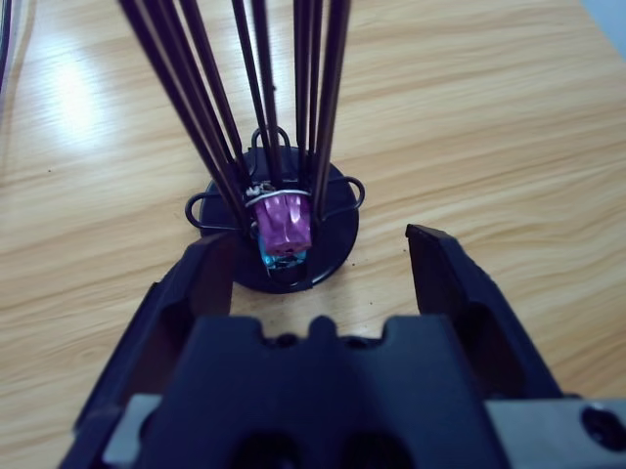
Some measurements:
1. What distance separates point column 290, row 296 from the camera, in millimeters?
196 mm or so.
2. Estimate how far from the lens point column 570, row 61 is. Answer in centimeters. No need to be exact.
28 cm, roughly.
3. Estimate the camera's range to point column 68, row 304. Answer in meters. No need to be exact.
I'd estimate 0.18 m.
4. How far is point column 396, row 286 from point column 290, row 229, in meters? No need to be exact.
roughly 0.10 m
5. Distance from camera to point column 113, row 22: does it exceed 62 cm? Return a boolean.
False
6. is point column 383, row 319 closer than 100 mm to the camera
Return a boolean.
False
